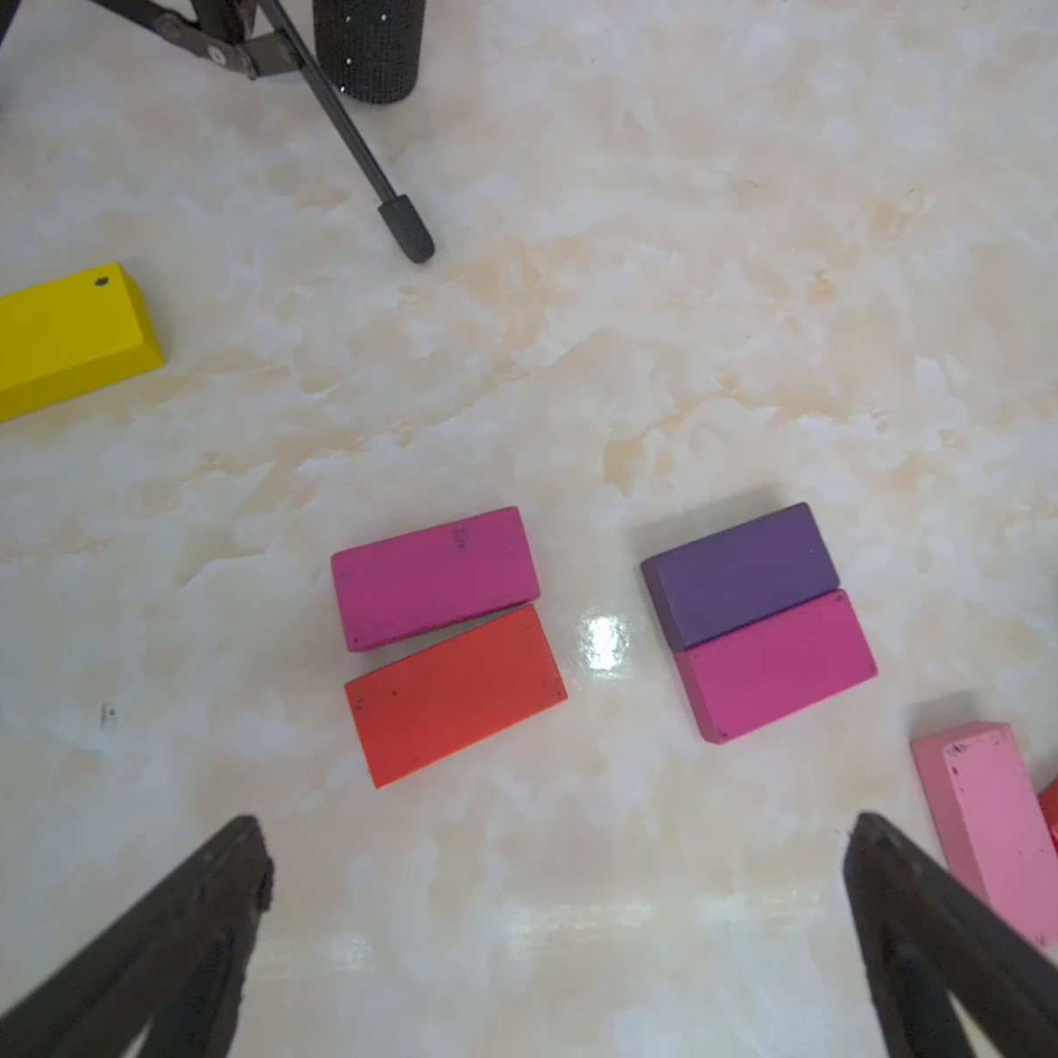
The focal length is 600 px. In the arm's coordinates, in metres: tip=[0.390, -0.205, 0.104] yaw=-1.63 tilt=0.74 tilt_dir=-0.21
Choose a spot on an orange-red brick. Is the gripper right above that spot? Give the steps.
Orange-red brick: pixel (456, 696)
Where the gripper would land: (518, 770)
Gap right in the picture ≈ -0.019 m
Gap up in the picture ≈ 0.021 m
Picture right, in the arm's axes = (cos(yaw), sin(yaw)) = (cos(-1.63), sin(-1.63)) = (-0.059, -0.998)
Picture up, in the arm's axes = (-sin(yaw), cos(yaw)) = (0.998, -0.059)
Move = gap right · picture right + gap up · picture up = -0.019 · (-0.059, -0.998) + 0.021 · (0.998, -0.059) = (0.022, 0.018) m
Target = tip + move = (0.390, -0.205) + (0.022, 0.018) = (0.412, -0.187) m
Length of the move = √(0.022² + 0.018²) = 0.028 m
Lined up (within 0.02 m)? 0.028 ≥ 0.02, so no
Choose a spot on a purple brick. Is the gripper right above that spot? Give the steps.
Purple brick: pixel (739, 572)
Where the gripper would land: (518, 770)
Gap right in the picture ≈ 0.071 m
Gap up in the picture ≈ 0.057 m
Picture right, in the arm's axes = (cos(yaw), sin(yaw)) = (cos(-1.63), sin(-1.63)) = (-0.059, -0.998)
Picture up, in the arm's axes = (-sin(yaw), cos(yaw)) = (0.998, -0.059)
Move = gap right · picture right + gap up · picture up = 0.071 · (-0.059, -0.998) + 0.057 · (0.998, -0.059) = (0.053, -0.074) m
Target = tip + move = (0.390, -0.205) + (0.053, -0.074) = (0.443, -0.279) m
Length of the move = √(0.053² + (-0.074)²) = 0.091 m
Lined up (within 0.02 m)? 0.091 ≥ 0.02, so no
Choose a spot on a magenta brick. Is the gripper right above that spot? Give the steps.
Magenta brick: pixel (435, 578)
Where the gripper would land: (518, 770)
Gap right in the picture ≈ -0.027 m
Gap up in the picture ≈ 0.053 m
Picture right, in the arm's axes = (cos(yaw), sin(yaw)) = (cos(-1.63), sin(-1.63)) = (-0.059, -0.998)
Picture up, in the arm's axes = (-sin(yaw), cos(yaw)) = (0.998, -0.059)
Move = gap right · picture right + gap up · picture up = -0.027 · (-0.059, -0.998) + 0.053 · (0.998, -0.059) = (0.054, 0.024) m
Target = tip + move = (0.390, -0.205) + (0.054, 0.024) = (0.444, -0.181) m
Length of the move = √(0.054² + 0.024²) = 0.059 m
Lined up (within 0.02 m)? 0.059 ≥ 0.02, so no
